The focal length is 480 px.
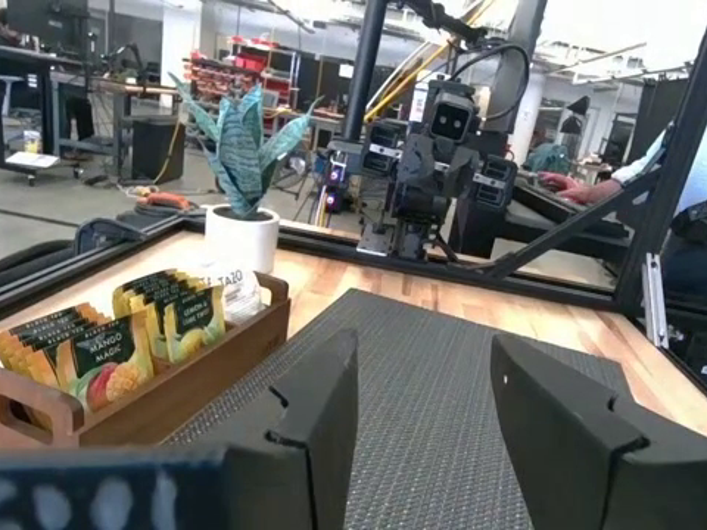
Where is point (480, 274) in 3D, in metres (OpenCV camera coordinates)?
(0.165, 0.012, 0.606)

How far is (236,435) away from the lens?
0.202ft

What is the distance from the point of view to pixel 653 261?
1.870 feet

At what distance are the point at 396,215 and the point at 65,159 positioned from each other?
3.52 m

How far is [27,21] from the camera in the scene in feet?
10.16

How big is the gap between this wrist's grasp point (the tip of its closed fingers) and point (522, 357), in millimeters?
24

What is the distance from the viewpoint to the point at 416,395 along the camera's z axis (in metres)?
0.38

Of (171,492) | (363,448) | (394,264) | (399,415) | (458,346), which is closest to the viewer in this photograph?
(171,492)

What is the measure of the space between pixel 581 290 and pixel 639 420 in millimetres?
624

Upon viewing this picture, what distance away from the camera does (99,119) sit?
3.65 meters

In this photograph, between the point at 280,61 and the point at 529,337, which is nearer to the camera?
the point at 529,337

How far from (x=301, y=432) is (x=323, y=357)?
0.091 feet

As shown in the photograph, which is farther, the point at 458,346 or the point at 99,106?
the point at 99,106

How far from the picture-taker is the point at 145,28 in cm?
371.7

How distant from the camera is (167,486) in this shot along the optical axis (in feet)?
0.12

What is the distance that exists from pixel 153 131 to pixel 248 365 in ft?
11.32

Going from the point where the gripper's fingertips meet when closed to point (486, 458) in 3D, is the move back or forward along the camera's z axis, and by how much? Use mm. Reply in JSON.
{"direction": "forward", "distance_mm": 213}

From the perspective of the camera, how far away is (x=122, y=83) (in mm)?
3428

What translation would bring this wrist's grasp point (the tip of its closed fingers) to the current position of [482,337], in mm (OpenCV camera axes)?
(112, 53, 363)

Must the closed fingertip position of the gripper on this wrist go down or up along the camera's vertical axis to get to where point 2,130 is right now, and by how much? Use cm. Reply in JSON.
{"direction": "up", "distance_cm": 86.5}

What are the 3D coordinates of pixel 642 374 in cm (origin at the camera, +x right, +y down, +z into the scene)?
(28.8, 10.9, 44.9)

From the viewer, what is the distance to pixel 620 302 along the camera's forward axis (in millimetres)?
592

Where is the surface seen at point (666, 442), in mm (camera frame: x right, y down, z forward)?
(40, 23, 58)

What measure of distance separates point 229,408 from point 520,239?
55.6 cm

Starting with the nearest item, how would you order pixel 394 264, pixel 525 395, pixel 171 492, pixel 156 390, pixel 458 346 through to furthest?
1. pixel 171 492
2. pixel 525 395
3. pixel 156 390
4. pixel 458 346
5. pixel 394 264

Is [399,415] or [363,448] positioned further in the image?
[399,415]

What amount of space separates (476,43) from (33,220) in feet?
9.00
